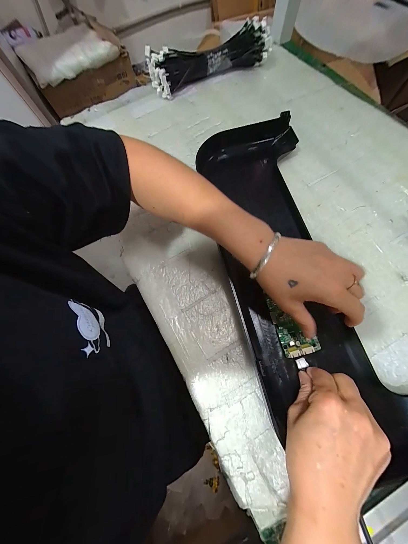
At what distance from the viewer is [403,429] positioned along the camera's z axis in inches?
9.07

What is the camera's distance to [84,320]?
0.191 metres

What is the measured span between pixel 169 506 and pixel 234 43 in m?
1.363

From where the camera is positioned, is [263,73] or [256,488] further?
[263,73]

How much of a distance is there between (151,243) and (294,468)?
31.4 centimetres

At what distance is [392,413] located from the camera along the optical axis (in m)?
0.239

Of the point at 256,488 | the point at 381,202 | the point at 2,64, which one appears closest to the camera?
the point at 256,488

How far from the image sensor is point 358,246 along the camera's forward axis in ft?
1.016

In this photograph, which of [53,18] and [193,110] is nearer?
[193,110]

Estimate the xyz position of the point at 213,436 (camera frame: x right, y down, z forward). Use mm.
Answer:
(12, 202, 243)

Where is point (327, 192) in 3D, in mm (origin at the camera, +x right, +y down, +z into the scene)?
(213, -137, 342)

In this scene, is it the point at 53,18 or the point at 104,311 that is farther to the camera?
the point at 53,18

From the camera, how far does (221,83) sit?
0.449 meters

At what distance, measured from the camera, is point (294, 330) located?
266mm

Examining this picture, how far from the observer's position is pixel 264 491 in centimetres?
22.3

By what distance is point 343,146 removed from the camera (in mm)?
374

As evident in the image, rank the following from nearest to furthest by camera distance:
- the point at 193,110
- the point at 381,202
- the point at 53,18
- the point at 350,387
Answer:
the point at 350,387 < the point at 381,202 < the point at 193,110 < the point at 53,18

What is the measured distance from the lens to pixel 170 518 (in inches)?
25.70

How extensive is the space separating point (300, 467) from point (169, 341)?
0.605 feet

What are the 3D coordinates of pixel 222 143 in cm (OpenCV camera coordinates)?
(3.3, -22.7, 34.8)

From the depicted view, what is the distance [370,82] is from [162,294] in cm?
120.4

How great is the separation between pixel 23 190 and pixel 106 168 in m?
0.072

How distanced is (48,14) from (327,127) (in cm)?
138.5
